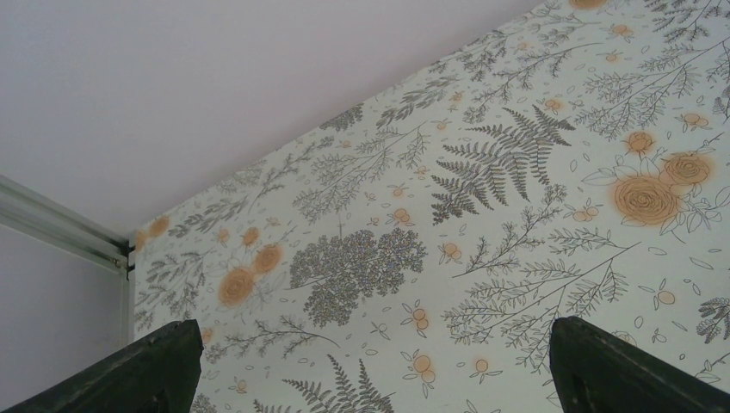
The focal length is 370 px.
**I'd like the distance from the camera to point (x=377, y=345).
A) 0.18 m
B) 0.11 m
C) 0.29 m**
C

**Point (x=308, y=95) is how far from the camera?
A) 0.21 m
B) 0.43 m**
B

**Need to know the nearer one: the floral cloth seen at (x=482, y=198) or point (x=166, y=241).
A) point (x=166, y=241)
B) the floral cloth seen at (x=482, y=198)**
B

